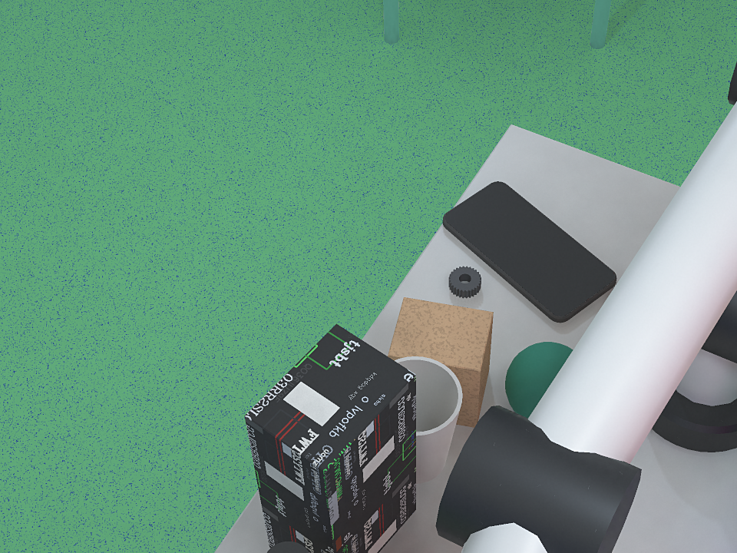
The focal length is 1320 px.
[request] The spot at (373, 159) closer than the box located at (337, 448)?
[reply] nope
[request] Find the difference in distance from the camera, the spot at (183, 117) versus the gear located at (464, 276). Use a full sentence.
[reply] The range offset of the spot at (183, 117) beyond the gear located at (464, 276) is 1.221 metres.
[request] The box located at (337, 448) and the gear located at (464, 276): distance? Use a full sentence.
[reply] The vector from the box located at (337, 448) to the gear located at (464, 276) has a length of 0.341 metres.
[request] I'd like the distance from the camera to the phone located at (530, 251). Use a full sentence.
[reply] The depth of the phone located at (530, 251) is 1.142 metres.
